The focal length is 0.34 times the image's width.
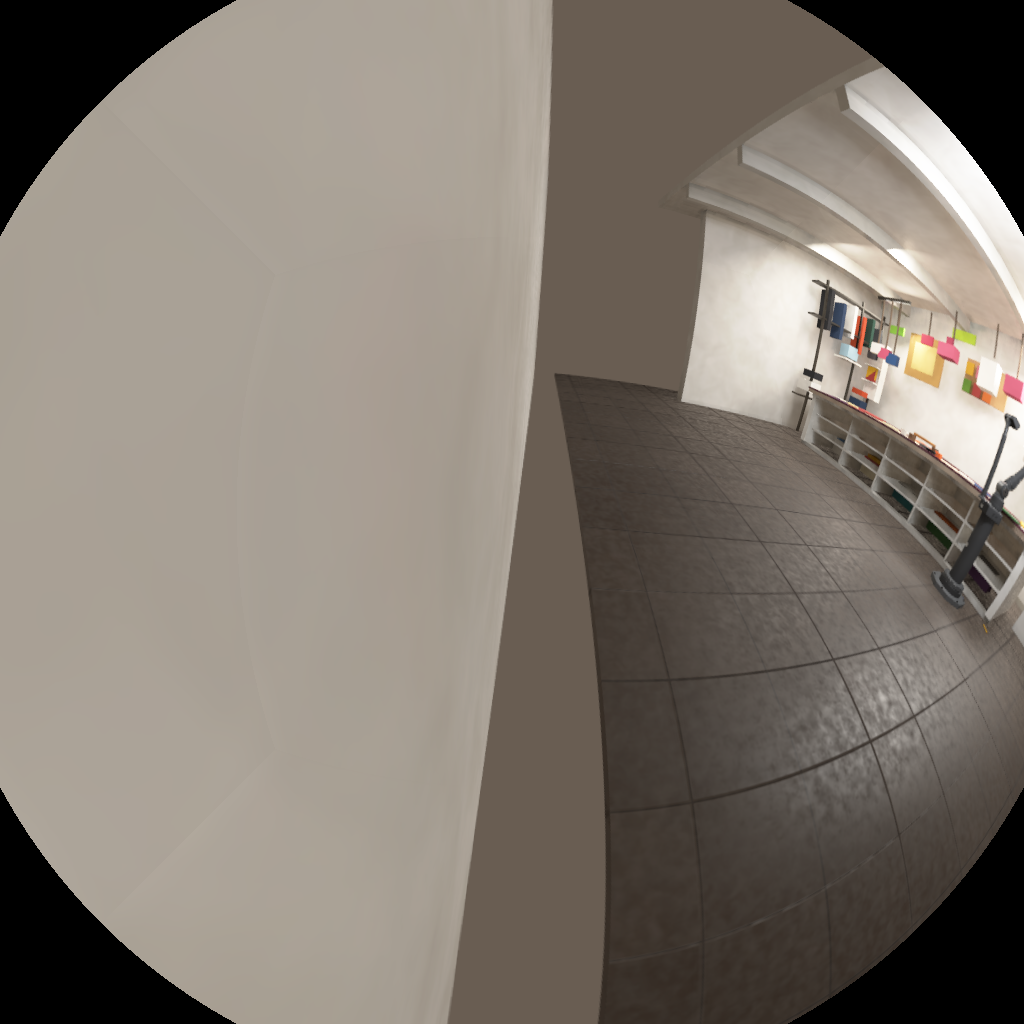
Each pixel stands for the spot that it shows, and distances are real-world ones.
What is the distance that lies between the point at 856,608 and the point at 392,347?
2358 mm

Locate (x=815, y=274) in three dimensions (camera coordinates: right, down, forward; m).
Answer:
(5.044, -3.947, 3.265)

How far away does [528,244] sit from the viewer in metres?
0.690

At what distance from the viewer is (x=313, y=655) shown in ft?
0.218

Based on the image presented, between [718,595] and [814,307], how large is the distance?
6.041m

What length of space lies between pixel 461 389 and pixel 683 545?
178.8 cm

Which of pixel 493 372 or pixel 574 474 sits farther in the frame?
pixel 574 474

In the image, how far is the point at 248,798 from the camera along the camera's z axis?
1.39 inches

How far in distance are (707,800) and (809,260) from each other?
704.2cm

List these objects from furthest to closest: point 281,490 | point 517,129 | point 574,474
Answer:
point 574,474 > point 517,129 > point 281,490

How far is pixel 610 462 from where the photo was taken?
2545 mm

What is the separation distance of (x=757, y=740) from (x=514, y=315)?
4.519 feet

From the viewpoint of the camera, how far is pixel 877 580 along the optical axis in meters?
1.414

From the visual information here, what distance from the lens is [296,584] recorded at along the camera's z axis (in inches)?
2.40

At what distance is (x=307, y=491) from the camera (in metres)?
0.063

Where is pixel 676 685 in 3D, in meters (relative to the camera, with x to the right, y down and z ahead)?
(0.565, 0.596, 1.011)

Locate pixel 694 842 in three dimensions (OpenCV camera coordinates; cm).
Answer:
(49.0, 88.7, 54.6)

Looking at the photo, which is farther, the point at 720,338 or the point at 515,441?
the point at 720,338

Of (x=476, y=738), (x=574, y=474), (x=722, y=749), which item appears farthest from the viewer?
(x=574, y=474)

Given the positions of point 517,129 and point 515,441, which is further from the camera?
point 515,441

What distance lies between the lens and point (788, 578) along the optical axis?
1474 mm

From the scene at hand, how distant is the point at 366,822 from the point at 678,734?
1122 mm

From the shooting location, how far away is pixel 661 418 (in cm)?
381.6
